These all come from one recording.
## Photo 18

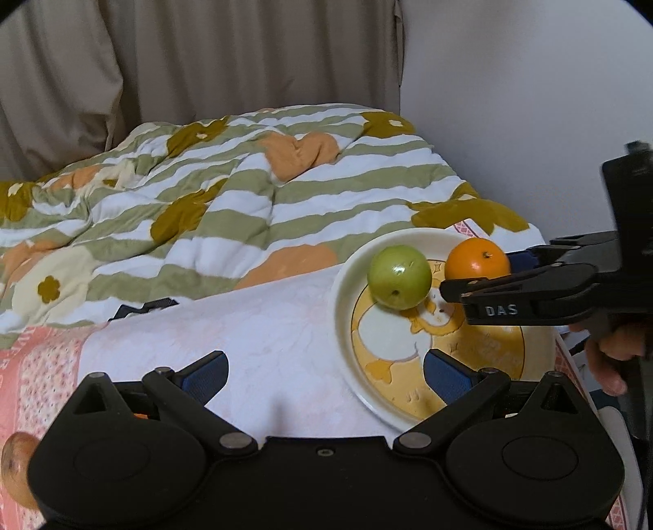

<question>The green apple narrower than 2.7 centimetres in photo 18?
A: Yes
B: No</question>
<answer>B</answer>
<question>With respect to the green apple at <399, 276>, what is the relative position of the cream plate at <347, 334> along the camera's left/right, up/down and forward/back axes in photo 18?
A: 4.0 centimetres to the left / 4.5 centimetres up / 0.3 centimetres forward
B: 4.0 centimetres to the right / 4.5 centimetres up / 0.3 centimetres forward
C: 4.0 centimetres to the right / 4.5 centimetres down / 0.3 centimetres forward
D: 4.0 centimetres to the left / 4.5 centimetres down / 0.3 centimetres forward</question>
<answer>D</answer>
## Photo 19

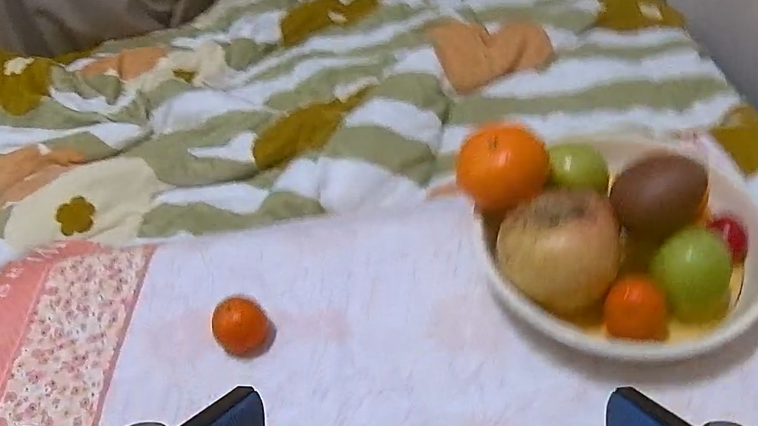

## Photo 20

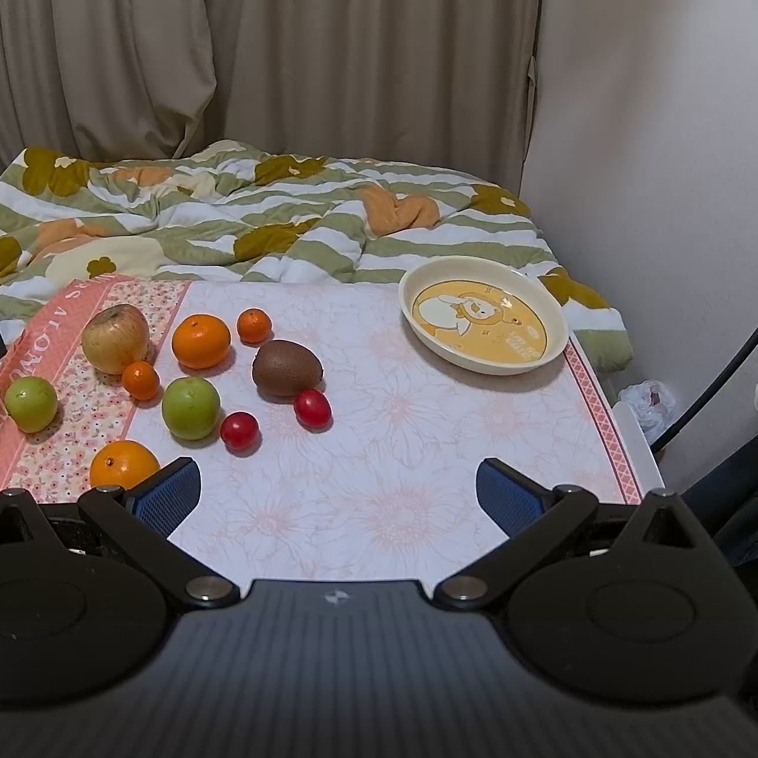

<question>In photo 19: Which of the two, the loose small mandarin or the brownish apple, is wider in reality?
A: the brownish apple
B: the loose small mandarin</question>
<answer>A</answer>
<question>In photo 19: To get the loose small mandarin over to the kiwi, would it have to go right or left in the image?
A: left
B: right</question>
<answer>B</answer>
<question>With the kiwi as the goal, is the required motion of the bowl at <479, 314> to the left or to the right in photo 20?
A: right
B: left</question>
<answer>B</answer>
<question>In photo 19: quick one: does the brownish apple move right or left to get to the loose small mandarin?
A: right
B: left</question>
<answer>B</answer>
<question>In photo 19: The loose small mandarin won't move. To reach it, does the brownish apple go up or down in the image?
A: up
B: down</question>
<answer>B</answer>
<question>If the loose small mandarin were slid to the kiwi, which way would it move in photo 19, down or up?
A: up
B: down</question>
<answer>A</answer>
